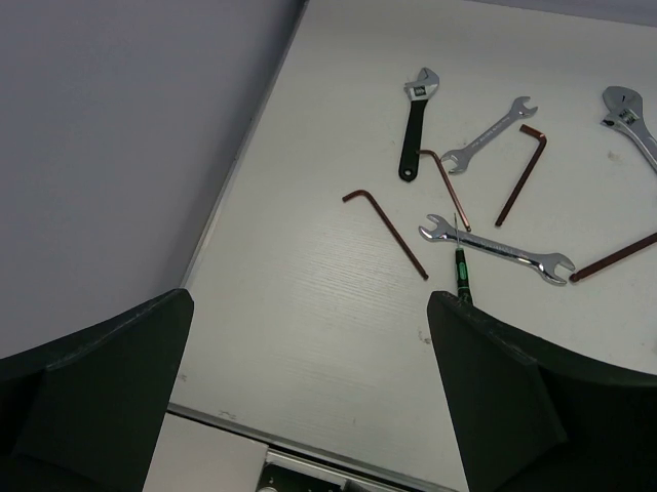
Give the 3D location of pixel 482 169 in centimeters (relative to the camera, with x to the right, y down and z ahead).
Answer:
(20.7, -10.8, 52.1)

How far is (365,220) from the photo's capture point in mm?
503

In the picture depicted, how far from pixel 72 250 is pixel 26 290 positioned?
0.160 ft

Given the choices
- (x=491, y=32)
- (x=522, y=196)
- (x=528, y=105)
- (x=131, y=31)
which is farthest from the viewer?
(x=491, y=32)

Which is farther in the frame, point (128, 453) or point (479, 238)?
point (479, 238)

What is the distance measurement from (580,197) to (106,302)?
560 mm

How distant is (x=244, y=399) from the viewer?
433 millimetres

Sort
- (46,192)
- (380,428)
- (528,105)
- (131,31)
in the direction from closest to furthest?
(46,192), (131,31), (380,428), (528,105)

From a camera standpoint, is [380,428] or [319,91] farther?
[319,91]

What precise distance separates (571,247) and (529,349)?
1.512 feet

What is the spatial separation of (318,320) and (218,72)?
32.9 centimetres

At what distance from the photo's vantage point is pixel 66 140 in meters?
0.304

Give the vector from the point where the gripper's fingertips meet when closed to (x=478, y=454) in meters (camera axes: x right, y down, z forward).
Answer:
(0.046, 0.036, -0.046)

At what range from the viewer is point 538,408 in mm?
75

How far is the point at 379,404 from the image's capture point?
1.387 ft

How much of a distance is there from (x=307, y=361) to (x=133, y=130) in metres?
0.293

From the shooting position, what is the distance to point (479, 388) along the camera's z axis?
10.2 centimetres

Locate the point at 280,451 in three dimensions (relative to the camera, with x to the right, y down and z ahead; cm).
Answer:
(-4.5, 20.6, 41.2)

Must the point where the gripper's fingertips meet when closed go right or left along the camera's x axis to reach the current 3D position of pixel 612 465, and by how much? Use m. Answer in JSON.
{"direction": "right", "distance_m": 0.049}

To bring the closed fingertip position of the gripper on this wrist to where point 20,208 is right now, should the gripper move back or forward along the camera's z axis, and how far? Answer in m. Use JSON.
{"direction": "forward", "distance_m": 0.131}

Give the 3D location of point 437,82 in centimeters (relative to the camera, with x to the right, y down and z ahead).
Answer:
(16.3, -24.4, 57.3)

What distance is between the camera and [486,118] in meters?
0.551

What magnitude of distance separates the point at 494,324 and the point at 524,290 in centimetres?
39.9

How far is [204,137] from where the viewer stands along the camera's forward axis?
504mm

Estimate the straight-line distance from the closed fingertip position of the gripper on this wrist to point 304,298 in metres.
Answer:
0.324

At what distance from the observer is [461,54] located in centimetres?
59.8

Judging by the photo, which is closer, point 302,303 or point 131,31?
point 131,31
